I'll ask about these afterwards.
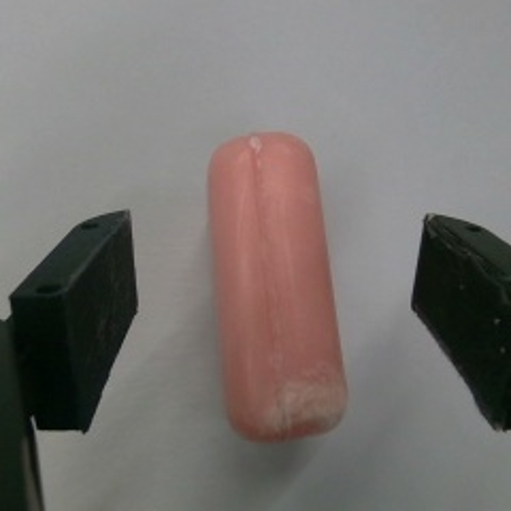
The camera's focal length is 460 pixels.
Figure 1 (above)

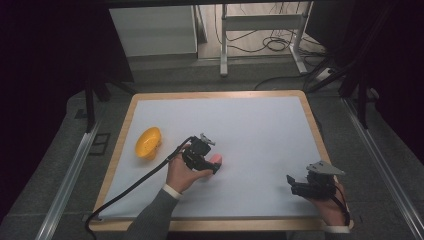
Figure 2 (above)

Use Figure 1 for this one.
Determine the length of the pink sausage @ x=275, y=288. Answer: 7.6 cm
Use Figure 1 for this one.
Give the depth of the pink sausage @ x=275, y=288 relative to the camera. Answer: 11.0 cm
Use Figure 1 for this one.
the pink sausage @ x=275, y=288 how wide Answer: 2.8 cm
